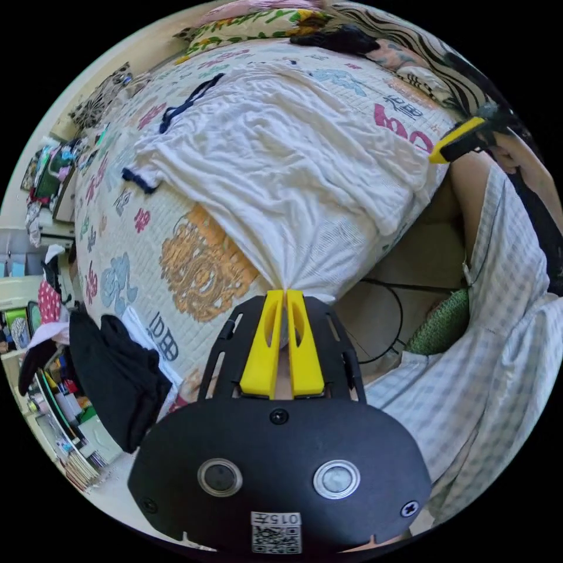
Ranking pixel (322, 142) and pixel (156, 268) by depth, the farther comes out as pixel (156, 268).
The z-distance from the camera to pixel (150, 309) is 0.254 m.
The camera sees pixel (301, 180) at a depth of 0.203 m.
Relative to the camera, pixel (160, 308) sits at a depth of 0.249 m.
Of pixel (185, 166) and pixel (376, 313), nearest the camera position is pixel (185, 166).
